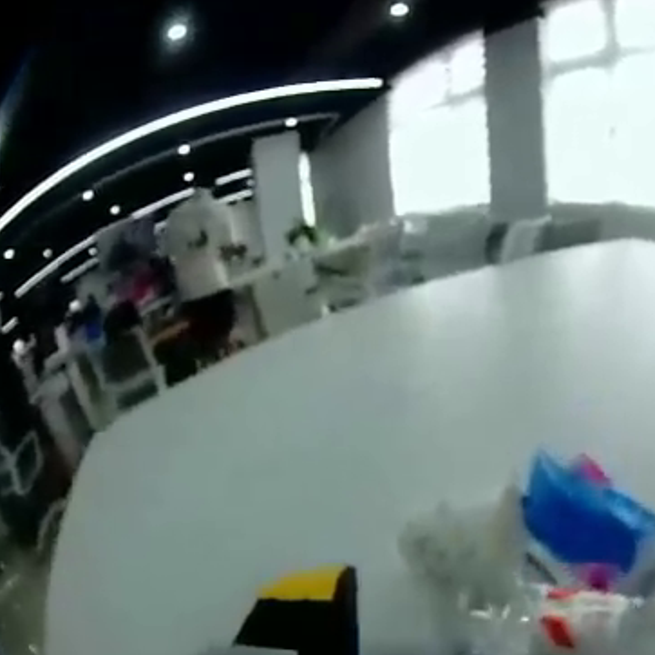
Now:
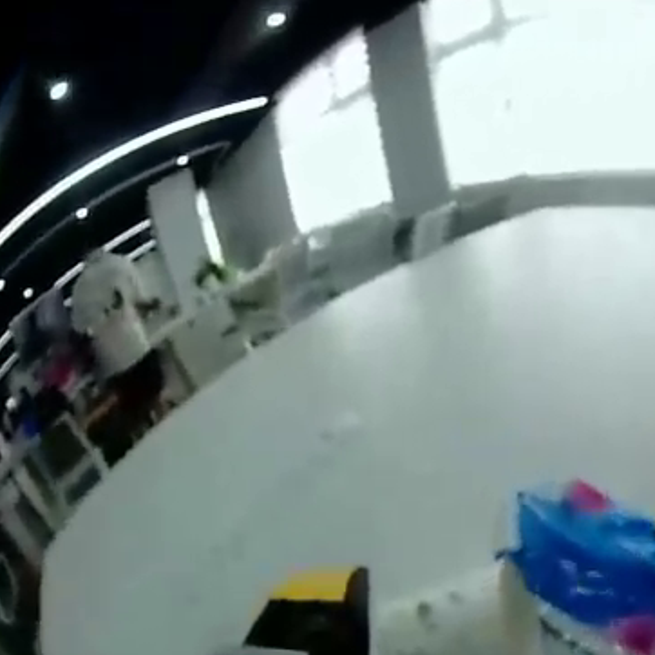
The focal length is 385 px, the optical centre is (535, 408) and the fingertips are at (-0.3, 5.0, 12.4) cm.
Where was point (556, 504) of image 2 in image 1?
[564, 469]
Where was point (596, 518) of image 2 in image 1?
[593, 487]
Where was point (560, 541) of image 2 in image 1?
[560, 498]
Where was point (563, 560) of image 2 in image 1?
[560, 512]
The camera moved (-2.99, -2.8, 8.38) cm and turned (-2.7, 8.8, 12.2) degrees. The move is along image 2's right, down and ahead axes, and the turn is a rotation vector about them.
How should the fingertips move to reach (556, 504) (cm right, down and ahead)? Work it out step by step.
Same point in image 1: (564, 469)
Lens distortion: small
Without the rotation = (564, 469) rotated by (2.7, -8.8, -12.2) degrees = (515, 449)
Disparity in y = 449 - 504 = -55 px
Pixels from centre = 449 - 408 = 41 px
Depth = (focal length * move down - pixels from centre * move ahead) / disparity = (385 * (-2.8) - 41 * 8.38) / (-55) = (-1078 - 343.58) / (-55) = -1421.58 / (-55) = 25.8 cm
Right of the camera ~ 1.4 cm
Down from the camera ~ 6.6 cm
Offset = (right, down, depth) - fingertips = (1.4, 6.6, 25.8) - (-0.3, 5.0, 12.4) = (1.7, 1.6, 13.4) cm
Would the fingertips close on that exact spot? no
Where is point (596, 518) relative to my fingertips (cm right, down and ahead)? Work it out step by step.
Same point in image 1: (593, 487)
Lens distortion: small
Without the rotation = (593, 487) rotated by (2.7, -8.8, -12.2) degrees = (547, 460)
Disparity in y = 460 - 518 = -58 px
Pixels from centre = 460 - 408 = 52 px
Depth = (focal length * move down - pixels from centre * move ahead) / disparity = (385 * (-2.8) - 52 * 8.38) / (-58) = (-1078 - 435.76) / (-58) = -1513.76 / (-58) = 26.1 cm
Right of the camera ~ 4.3 cm
Down from the camera ~ 7.8 cm
Offset = (right, down, depth) - fingertips = (4.3, 7.8, 26.1) - (-0.3, 5.0, 12.4) = (4.6, 2.8, 13.7) cm
Would the fingertips close on that exact spot? no
